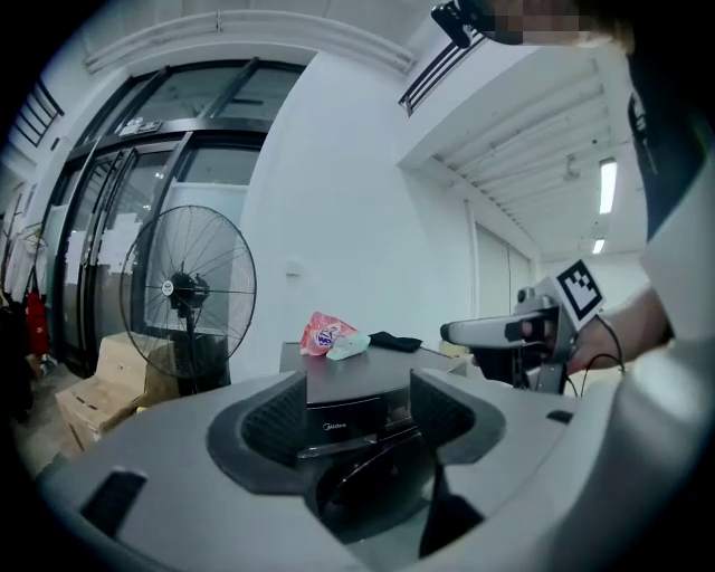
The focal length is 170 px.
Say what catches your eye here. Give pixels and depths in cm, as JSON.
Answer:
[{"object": "machine", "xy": [359, 380], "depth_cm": 41.2}]

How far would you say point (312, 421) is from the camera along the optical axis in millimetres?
270

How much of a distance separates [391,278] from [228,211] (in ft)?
4.889

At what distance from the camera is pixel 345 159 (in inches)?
47.90

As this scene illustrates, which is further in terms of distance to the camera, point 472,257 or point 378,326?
point 472,257

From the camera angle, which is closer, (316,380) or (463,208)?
(316,380)

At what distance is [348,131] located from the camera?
124.6cm

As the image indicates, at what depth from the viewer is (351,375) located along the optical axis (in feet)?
1.427

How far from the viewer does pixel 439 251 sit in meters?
1.556

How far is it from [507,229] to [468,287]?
73.18 inches

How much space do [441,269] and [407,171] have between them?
41.76 inches

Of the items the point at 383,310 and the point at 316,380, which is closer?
the point at 316,380

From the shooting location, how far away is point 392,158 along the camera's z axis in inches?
55.95

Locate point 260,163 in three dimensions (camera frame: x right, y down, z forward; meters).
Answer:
(-0.689, -0.870, 0.935)

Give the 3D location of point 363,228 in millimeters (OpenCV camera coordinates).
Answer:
(41, -442, 1241)

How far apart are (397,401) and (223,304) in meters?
1.023

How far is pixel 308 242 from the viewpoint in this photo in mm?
1078

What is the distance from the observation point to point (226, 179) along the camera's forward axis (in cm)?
118.5
